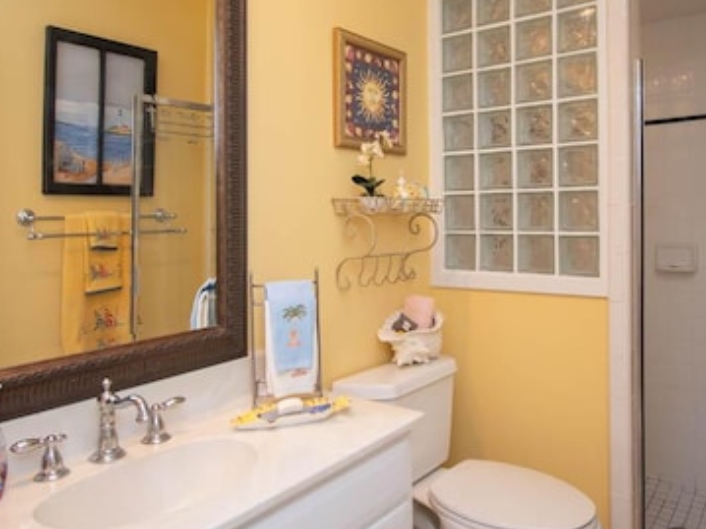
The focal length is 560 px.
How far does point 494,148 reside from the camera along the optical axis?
205 cm

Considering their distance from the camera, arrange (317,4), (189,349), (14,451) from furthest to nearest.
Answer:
(317,4) → (189,349) → (14,451)

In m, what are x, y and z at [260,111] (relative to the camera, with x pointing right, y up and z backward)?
(-0.25, 0.43, -1.57)

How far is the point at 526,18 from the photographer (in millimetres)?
1927

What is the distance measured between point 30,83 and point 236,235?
557mm

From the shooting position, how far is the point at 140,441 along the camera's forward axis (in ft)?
4.38

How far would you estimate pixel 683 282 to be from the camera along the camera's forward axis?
2.72 metres

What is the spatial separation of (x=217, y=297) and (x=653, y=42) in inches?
101

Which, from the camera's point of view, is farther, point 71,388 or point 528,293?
point 528,293

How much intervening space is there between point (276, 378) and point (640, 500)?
1.32 meters

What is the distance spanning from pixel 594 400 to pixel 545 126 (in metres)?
0.96

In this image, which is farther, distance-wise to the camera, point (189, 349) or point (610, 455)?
point (610, 455)

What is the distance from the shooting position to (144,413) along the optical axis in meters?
1.30

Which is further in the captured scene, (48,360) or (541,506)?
(541,506)

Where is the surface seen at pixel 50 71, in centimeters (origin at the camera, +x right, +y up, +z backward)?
(-62, 40, -121)

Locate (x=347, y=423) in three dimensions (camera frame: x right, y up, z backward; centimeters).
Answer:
(-1, -38, -140)

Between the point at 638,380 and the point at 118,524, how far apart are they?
1.54 metres

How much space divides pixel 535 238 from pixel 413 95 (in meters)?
0.71

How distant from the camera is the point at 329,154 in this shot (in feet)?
5.82

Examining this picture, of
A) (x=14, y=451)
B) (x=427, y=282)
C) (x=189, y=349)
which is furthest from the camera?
(x=427, y=282)

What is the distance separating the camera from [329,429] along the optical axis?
136 centimetres

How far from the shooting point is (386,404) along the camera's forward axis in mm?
1629

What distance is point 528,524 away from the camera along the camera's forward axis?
1527mm
